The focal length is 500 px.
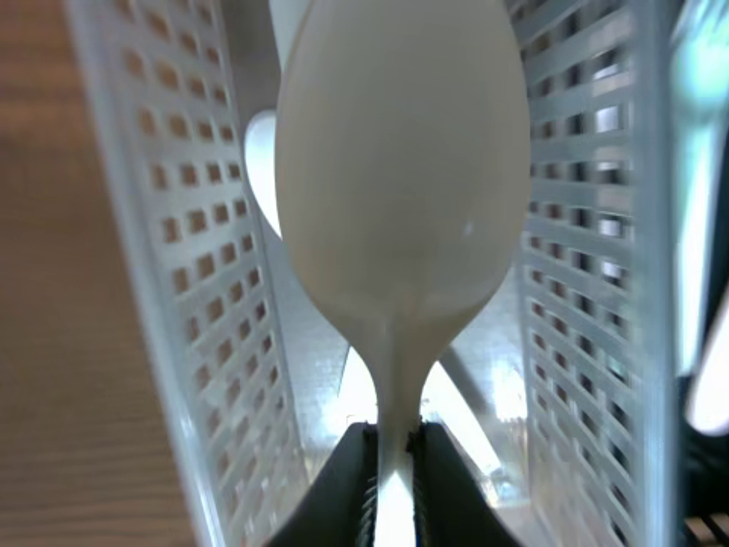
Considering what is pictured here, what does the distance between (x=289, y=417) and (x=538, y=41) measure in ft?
0.56

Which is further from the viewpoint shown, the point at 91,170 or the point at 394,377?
the point at 91,170

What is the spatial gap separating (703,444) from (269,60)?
25.3cm

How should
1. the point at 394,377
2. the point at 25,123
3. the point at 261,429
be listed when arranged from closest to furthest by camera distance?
the point at 394,377, the point at 261,429, the point at 25,123

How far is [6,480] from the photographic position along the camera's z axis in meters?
0.23

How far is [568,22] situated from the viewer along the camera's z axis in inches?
5.42

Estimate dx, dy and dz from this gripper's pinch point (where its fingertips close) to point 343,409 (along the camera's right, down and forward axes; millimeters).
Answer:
(-13, 26, 124)

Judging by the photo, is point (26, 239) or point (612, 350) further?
point (26, 239)

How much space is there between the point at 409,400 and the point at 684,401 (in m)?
0.19

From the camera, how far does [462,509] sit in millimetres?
60

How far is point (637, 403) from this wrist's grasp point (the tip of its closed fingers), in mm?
75

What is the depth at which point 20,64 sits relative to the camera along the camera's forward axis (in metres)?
0.19

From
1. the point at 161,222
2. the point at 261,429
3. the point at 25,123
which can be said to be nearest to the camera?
the point at 161,222

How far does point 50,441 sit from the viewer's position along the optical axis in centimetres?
22.5

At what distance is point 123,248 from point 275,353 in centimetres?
7.6

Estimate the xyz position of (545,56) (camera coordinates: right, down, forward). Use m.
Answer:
(0.058, -0.070, 0.155)

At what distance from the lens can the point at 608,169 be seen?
0.13 m

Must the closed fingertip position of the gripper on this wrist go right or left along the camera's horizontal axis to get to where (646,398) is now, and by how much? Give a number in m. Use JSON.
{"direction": "right", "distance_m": 0.068}

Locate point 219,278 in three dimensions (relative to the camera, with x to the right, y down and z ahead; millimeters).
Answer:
(-45, 2, 155)

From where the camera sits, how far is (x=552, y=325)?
0.18 m

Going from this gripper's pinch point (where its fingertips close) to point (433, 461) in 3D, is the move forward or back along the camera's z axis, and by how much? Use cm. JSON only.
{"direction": "back", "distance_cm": 2.1}

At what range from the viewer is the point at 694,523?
0.705 ft

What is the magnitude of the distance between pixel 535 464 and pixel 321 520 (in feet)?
0.63

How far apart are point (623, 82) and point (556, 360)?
103 mm

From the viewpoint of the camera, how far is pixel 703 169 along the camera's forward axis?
0.616 feet

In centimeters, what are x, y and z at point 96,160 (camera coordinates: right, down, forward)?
(-10.6, -4.5, 19.9)

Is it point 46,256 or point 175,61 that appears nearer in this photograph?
point 175,61
